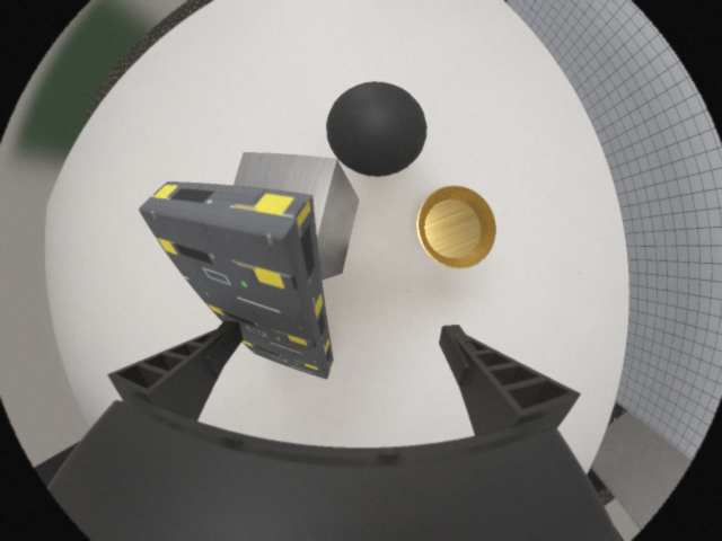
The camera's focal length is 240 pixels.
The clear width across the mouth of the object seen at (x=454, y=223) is 57 mm.
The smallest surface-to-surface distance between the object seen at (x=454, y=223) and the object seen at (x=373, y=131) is 24 mm.
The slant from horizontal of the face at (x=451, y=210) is 0 degrees.
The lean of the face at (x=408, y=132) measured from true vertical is 41 degrees.
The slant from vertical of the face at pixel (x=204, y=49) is 90 degrees.
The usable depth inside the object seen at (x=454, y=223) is 13 mm.
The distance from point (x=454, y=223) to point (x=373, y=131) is 90 mm.
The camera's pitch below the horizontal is 82 degrees.
